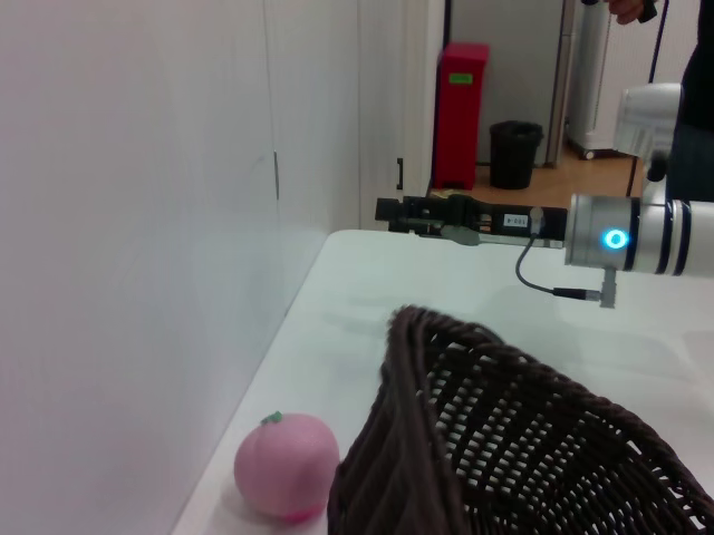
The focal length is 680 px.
Input: Looking at the picture, what's the actual width of the black bin? Tell me briefly.
Output: Probably around 0.14 meters.
Input: If you measured the black bin with a tape, what would you get along its longest side? Tell me briefly.
Output: My estimate is 0.22 meters.
Input: Say the depth of the black bin. Tell me briefly.
Output: Its depth is about 2.19 meters.
